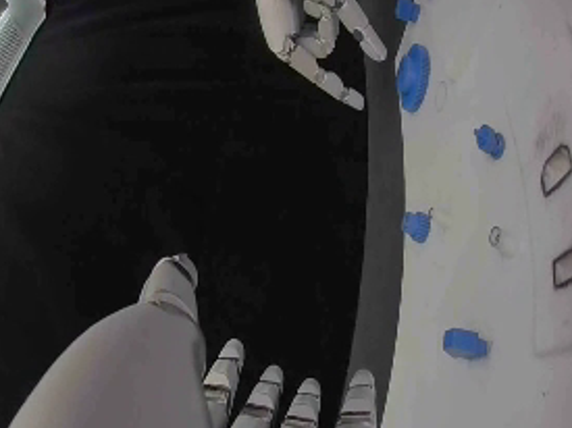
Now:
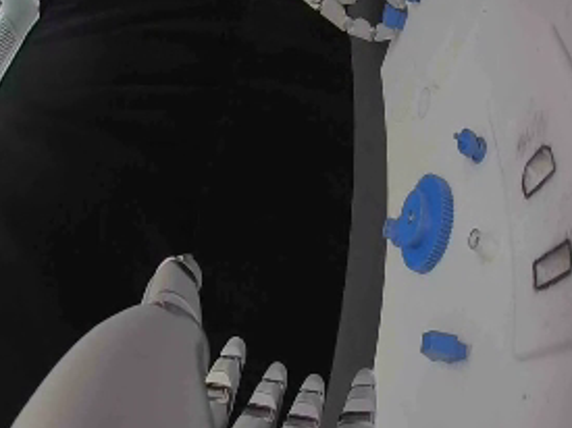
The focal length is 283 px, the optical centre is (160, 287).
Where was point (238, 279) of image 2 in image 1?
[252, 276]
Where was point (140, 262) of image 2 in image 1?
[148, 262]
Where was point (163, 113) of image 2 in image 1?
[173, 110]
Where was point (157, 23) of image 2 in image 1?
[165, 20]
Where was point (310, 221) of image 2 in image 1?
[324, 216]
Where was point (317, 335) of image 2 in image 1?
[331, 331]
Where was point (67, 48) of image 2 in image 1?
[75, 47]
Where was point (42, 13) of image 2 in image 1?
[48, 13]
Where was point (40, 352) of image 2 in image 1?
[53, 351]
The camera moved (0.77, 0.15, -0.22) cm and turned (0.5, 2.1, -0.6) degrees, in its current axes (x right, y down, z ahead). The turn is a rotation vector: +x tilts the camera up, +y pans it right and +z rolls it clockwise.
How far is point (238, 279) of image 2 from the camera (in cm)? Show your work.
Same point in image 1: (252, 276)
Lens distortion: small
With the camera's turn undone = (252, 276) rotated by (-0.5, -2.1, 0.6) degrees = (241, 279)
Disparity in x = 241 - 238 = 3 px, too small to triangulate
Depth: about 61.2 cm
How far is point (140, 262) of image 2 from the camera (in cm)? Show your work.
Same point in image 1: (148, 262)
Lens distortion: small
With the camera's turn undone = (148, 262) rotated by (-0.5, -2.1, 0.6) degrees = (138, 264)
Disparity in x = 138 - 140 = -2 px, too small to triangulate
Depth: about 69.3 cm
